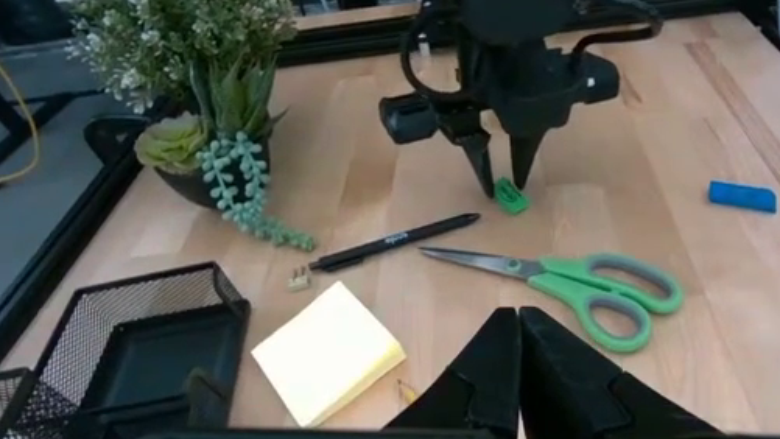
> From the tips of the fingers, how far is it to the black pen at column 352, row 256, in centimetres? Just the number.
31.2
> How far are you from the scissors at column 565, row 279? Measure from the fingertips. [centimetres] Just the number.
25.6
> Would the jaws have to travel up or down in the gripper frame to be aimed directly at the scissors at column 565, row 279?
down
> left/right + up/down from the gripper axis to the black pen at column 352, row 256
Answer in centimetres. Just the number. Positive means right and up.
[-10.2, -9.1]
